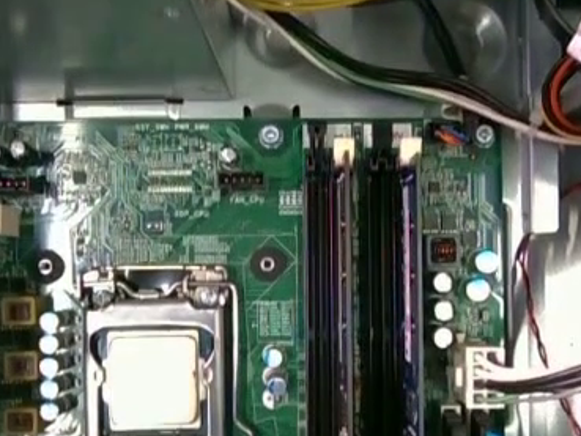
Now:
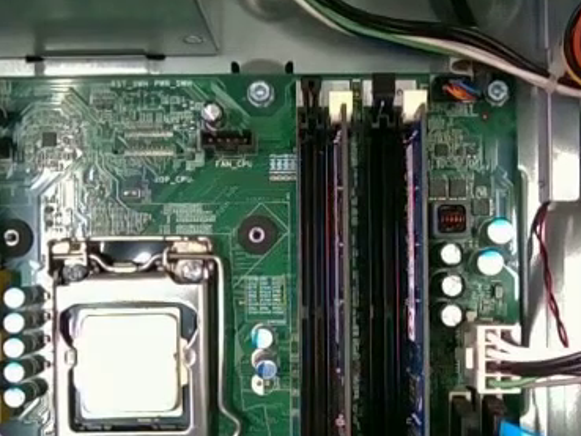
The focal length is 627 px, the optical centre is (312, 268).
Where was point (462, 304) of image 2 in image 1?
[452, 327]
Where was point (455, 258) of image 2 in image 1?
[446, 287]
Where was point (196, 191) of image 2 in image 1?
[212, 224]
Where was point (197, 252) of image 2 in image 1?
[214, 280]
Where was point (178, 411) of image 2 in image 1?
[197, 424]
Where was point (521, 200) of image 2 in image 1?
[506, 232]
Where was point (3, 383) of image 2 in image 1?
[39, 398]
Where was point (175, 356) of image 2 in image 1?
[194, 374]
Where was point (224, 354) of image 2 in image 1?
[238, 372]
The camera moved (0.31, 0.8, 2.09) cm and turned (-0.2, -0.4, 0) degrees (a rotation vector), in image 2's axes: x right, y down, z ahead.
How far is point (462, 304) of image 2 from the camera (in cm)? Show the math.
Same point in image 1: (452, 327)
Lens distortion: small
Without the rotation = (452, 327) rotated by (0.2, 0.4, 0) degrees = (457, 325)
Shift in y = 325 - 304 = 21 px
Pixels from centre = 325 - 268 = 57 px
Depth = (focal length × move down - pixels from centre × move ahead) / shift = (627 × 0.8 - 57 × 2.09) / 21 = (501.6 - 119.13) / 21 = 382.47 / 21 = 18.2 cm
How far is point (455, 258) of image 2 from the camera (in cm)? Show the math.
Same point in image 1: (446, 287)
Lens distortion: small
Without the rotation = (446, 287) rotated by (0.2, 0.4, 0) degrees = (451, 285)
Shift in y = 285 - 258 = 27 px
Pixels from centre = 285 - 268 = 17 px
Depth = (focal length × move down - pixels from centre × move ahead) / shift = (627 × 0.8 - 17 × 2.09) / 27 = (501.6 - 35.53) / 27 = 466.07 / 27 = 17.3 cm
